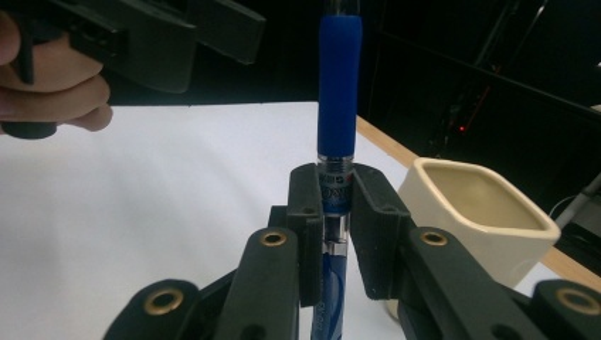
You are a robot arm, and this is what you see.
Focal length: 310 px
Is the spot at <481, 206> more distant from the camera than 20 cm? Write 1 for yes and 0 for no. 1
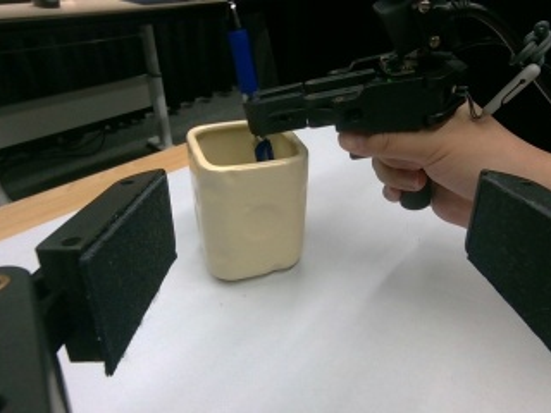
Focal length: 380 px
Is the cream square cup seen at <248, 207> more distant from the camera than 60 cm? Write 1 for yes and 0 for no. 0
